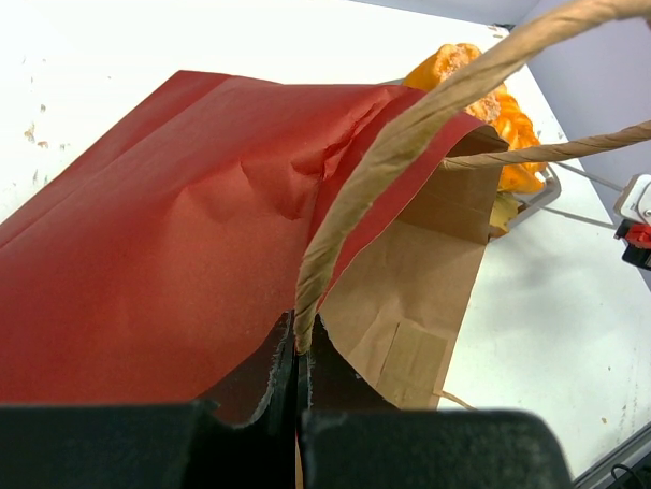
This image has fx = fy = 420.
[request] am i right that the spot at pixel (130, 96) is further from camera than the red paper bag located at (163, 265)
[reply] Yes.
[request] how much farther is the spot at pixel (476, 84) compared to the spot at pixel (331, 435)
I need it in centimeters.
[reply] Roughly 5.9 cm.
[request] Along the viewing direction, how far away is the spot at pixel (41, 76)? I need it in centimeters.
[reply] Roughly 38.1 cm.
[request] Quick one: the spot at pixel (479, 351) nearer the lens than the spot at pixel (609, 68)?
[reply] Yes.
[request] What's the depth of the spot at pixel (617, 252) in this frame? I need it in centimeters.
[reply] Roughly 66.9 cm.
